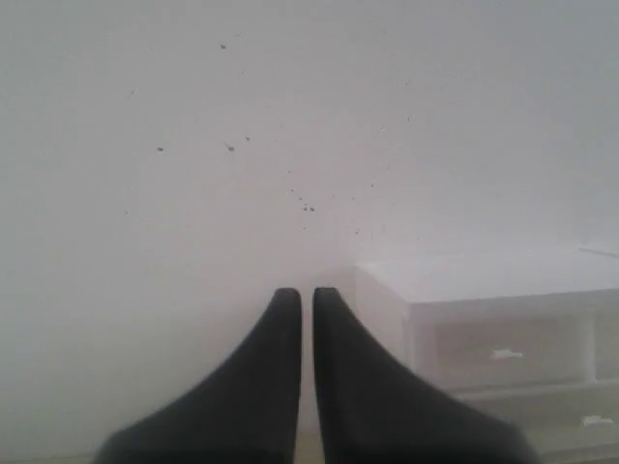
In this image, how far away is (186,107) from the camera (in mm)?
636

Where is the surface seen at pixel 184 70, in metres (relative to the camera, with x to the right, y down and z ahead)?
(-0.163, -0.186, 0.634)

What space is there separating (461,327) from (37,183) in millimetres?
547

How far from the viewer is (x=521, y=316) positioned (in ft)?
1.487

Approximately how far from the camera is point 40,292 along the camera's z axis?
628 mm

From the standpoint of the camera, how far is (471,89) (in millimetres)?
660

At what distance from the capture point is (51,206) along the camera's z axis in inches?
24.71

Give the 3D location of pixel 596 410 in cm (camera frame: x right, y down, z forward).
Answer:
(29.4, 20.4, 48.9)

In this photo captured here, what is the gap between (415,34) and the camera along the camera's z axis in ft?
2.135

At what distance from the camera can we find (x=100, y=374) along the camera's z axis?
64.0 centimetres

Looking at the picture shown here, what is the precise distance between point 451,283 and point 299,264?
8.83 inches

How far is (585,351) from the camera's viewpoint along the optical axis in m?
0.473

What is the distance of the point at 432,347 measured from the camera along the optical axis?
0.454m

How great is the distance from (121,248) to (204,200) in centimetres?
12.6

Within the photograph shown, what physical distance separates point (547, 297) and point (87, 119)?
1.897 ft

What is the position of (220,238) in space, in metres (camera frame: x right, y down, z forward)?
(-0.119, 0.038, 0.647)

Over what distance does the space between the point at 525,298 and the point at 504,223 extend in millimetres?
251

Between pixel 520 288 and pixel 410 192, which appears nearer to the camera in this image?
pixel 520 288

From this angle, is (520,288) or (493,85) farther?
(493,85)

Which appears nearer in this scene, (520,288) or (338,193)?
(520,288)

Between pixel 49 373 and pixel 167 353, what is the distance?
15.3cm
